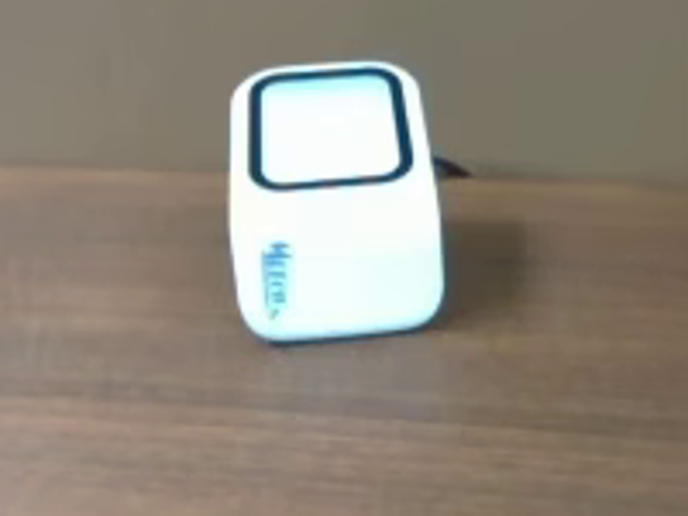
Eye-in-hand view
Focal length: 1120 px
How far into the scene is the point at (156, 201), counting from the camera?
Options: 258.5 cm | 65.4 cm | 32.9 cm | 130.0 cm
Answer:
65.4 cm
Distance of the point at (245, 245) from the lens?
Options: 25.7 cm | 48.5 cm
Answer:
48.5 cm
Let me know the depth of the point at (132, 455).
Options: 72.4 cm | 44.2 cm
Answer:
44.2 cm
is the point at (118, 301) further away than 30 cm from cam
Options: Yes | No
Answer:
Yes
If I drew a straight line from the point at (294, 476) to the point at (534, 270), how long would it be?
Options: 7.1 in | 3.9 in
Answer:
7.1 in
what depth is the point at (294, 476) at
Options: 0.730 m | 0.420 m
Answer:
0.420 m
